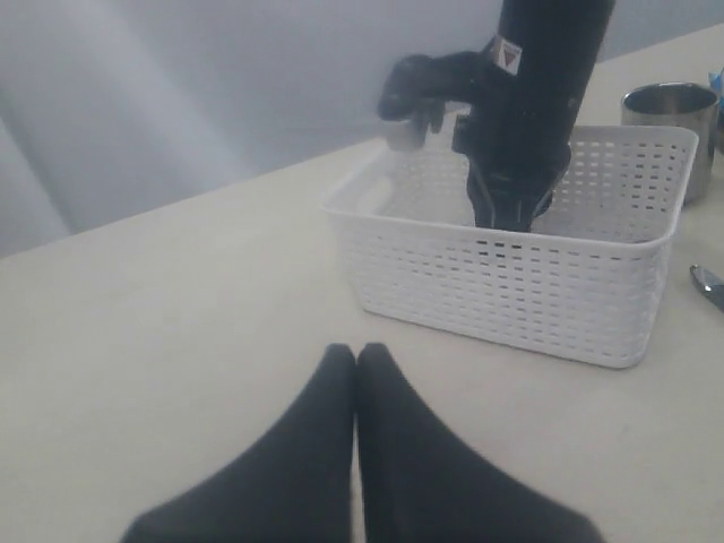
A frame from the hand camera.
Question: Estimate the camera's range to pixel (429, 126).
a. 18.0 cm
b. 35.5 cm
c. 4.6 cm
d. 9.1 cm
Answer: b

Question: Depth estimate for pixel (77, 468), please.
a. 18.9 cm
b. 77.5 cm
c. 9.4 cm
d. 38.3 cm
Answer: d

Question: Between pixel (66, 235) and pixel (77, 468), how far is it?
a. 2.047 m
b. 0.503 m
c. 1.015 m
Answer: b

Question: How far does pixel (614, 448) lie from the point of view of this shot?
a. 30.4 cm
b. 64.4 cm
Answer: a

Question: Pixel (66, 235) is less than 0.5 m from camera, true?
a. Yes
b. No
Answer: b

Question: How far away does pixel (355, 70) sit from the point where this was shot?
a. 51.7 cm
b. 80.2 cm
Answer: b

